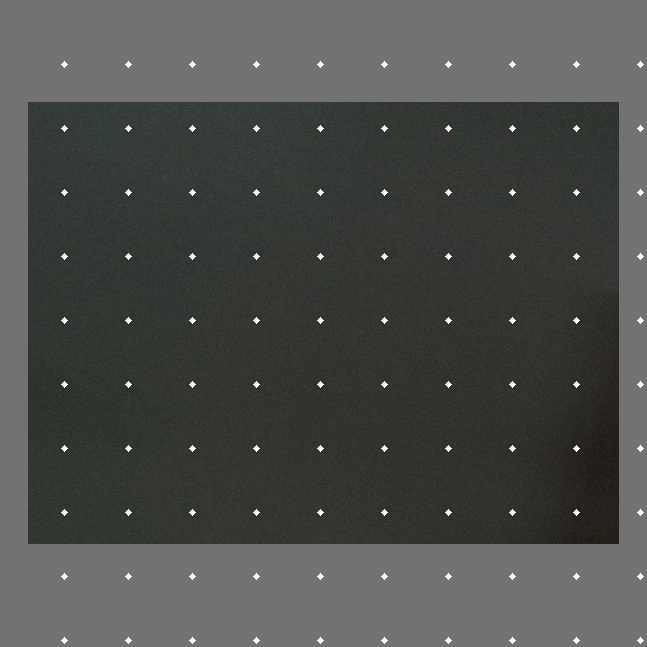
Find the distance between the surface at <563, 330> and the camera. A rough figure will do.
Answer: Its depth is about 50 cm.
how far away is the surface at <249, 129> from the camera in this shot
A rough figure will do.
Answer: It's about 51 cm away.
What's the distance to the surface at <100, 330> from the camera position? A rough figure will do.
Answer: Around 54 cm.
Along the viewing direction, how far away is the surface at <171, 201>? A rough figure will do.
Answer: Maybe 53 cm.
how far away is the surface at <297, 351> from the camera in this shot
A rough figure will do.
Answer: Approximately 53 cm.
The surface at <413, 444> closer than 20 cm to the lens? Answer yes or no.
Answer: no
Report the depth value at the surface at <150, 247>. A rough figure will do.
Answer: 53 cm or so.
